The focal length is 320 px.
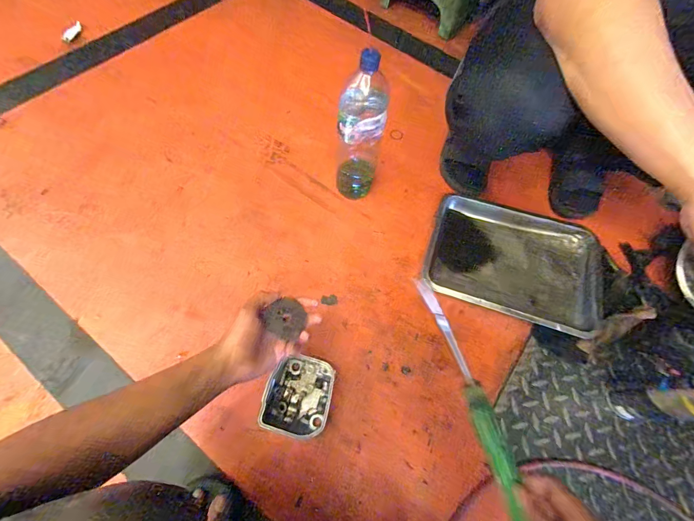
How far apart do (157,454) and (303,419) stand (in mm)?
229

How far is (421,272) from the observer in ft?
2.188

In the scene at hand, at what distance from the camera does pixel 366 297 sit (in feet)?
2.144

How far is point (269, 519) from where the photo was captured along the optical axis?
482 mm

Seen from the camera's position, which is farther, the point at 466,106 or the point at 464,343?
the point at 466,106

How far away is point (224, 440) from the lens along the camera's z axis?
52.8cm

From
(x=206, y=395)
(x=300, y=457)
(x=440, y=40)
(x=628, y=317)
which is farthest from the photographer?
(x=440, y=40)

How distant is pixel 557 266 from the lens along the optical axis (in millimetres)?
695

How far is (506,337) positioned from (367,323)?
272 mm

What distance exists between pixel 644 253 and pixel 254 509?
92.2 centimetres

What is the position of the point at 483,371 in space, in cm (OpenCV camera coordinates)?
(25.7, 21.0, 60.9)

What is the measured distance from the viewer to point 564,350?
0.615 meters

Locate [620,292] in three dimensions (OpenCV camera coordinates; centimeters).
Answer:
(55.1, 6.5, 65.0)

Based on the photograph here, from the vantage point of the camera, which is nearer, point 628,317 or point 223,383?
point 223,383

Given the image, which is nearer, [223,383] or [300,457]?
[223,383]

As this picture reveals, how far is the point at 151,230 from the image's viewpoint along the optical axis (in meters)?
0.647

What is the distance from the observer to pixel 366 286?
26.23 inches

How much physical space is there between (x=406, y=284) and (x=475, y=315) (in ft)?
0.481

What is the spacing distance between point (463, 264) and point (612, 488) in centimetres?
44.6

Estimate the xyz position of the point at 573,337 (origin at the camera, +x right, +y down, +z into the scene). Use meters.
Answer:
(0.429, 0.145, 0.611)

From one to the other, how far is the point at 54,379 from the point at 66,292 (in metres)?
0.155

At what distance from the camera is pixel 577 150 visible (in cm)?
78.8

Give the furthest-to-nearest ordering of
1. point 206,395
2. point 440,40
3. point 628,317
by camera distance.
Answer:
point 440,40 > point 628,317 > point 206,395
